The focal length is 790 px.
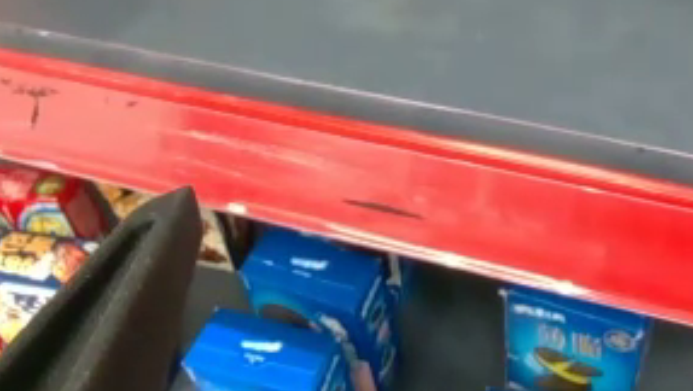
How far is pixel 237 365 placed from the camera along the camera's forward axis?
0.54 meters

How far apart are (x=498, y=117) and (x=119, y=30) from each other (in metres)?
0.15

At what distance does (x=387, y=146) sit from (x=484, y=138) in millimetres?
32

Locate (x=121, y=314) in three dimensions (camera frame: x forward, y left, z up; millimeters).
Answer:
(93, 25, -14)

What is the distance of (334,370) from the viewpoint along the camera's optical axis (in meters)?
0.54

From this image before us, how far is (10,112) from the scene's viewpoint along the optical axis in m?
0.33

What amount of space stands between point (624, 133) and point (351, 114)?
92 millimetres

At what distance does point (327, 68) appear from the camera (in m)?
0.28

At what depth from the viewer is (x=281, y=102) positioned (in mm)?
283

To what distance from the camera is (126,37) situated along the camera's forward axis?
1.027ft

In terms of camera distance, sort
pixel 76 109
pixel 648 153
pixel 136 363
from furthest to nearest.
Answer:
pixel 76 109 > pixel 648 153 > pixel 136 363

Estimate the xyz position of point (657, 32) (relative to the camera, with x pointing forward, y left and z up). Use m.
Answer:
(0.270, -0.111, 0.058)

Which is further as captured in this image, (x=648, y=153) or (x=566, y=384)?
(x=566, y=384)

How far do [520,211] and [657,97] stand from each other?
5.9 cm

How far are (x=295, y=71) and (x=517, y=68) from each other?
77mm

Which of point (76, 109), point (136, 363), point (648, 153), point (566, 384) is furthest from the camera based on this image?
point (566, 384)

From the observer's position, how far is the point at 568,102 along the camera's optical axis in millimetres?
253

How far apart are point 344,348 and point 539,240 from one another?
317 mm

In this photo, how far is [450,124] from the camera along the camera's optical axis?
26.0 centimetres

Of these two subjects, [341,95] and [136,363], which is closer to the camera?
[136,363]

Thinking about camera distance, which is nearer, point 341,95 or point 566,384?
point 341,95

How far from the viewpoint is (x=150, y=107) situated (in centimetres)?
29.4

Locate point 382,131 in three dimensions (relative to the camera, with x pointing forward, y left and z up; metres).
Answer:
(0.262, -0.013, 0.021)
